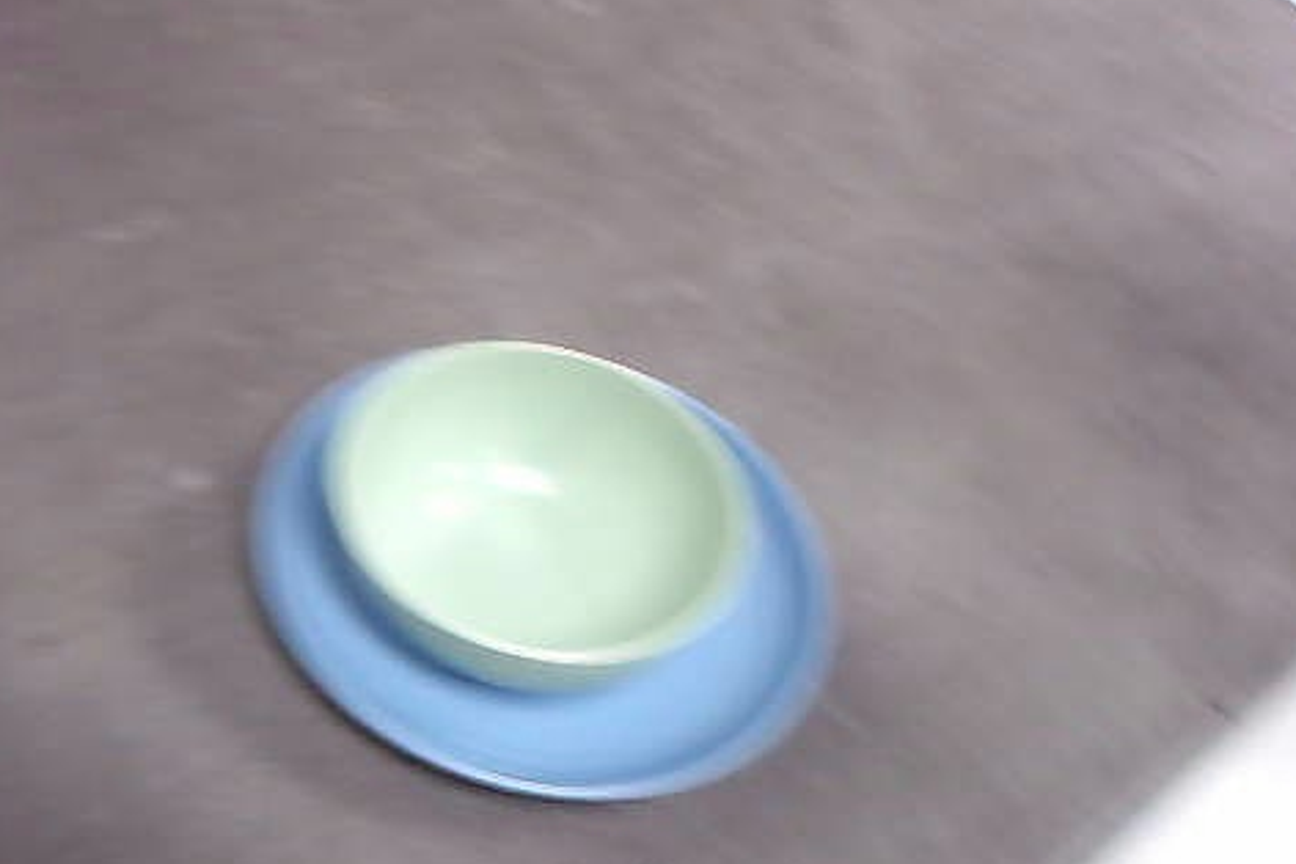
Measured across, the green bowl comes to 0.14 m.
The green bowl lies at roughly 0.46 m from the camera.
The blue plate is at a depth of 0.43 m.
